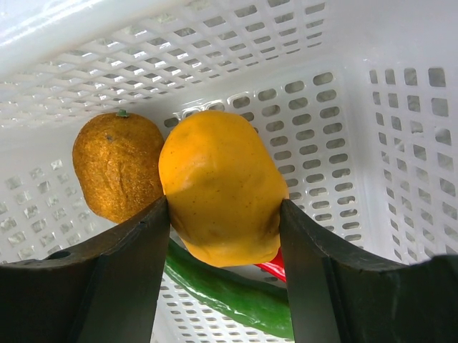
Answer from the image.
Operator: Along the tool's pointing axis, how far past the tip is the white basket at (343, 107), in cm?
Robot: Approximately 4.6 cm
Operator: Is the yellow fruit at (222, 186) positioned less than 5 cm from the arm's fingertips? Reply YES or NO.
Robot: YES
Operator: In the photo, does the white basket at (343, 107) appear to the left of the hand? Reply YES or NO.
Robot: NO
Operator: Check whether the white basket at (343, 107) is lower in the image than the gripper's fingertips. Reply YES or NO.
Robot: NO
